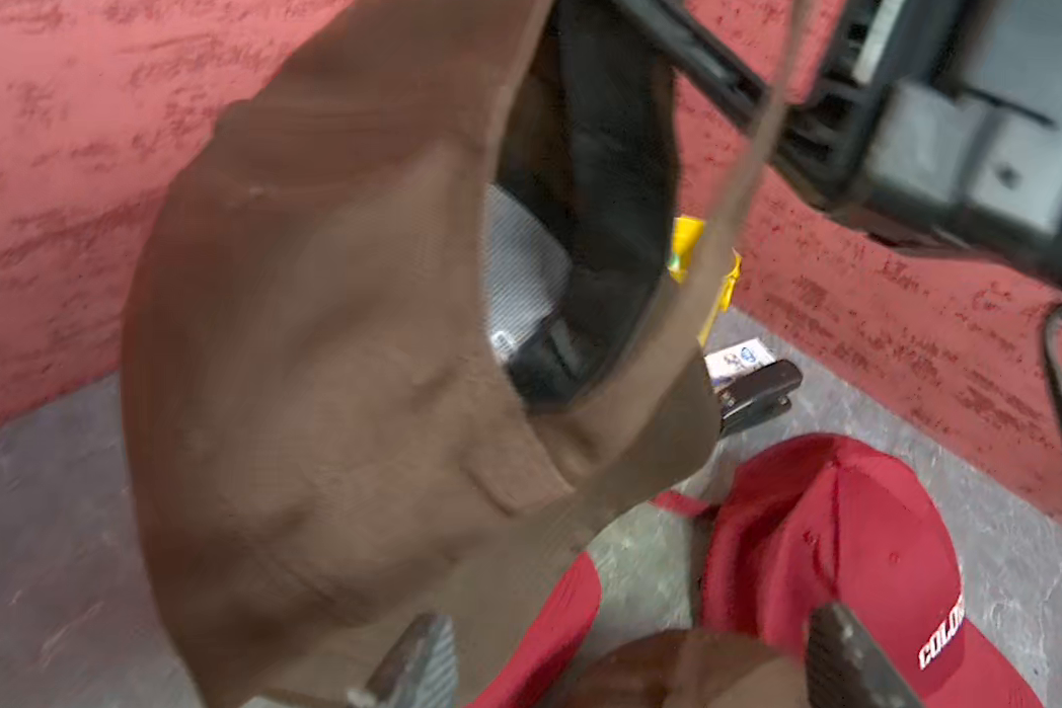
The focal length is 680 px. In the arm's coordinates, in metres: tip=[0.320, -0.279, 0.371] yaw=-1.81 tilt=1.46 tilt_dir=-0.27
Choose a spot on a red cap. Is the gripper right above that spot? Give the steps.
Red cap: pixel (567, 615)
Going straight down, the gripper lands: below the image
Error right in the image ≈ 0.038 m
Error up in the image ≈ 0.197 m
Image right, in the arm's axes = (cos(yaw), sin(yaw)) = (cos(-1.81), sin(-1.81)) = (-0.237, -0.972)
Image up, in the arm's axes = (-sin(yaw), cos(yaw)) = (0.972, -0.237)
Move = error right × image right + error up × image up = 0.038 × (-0.237, -0.972) + 0.197 × (0.972, -0.237) = (0.182, -0.084) m
Target = tip + move = (0.320, -0.279) + (0.182, -0.084) = (0.502, -0.363) m
Distance to move = √(0.182² + (-0.084)²) = 0.200 m
Lined up (within 0.02 m)? 0.200 ≥ 0.02, so no
